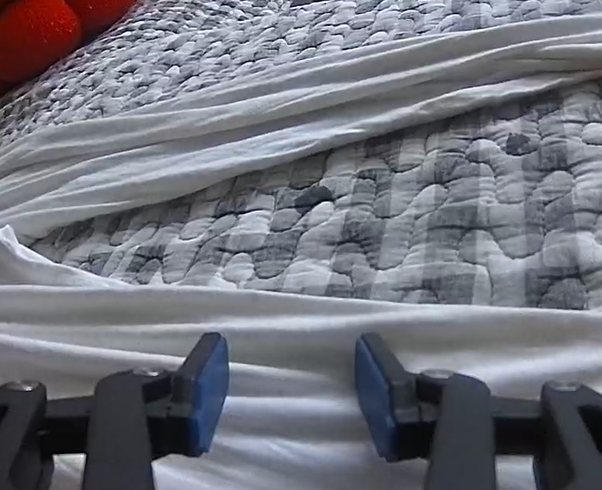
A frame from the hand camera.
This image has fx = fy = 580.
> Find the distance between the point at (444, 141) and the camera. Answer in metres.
about 0.223 m
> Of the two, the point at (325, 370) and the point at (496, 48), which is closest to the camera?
the point at (325, 370)
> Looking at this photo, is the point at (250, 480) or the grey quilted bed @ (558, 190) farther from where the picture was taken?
the grey quilted bed @ (558, 190)
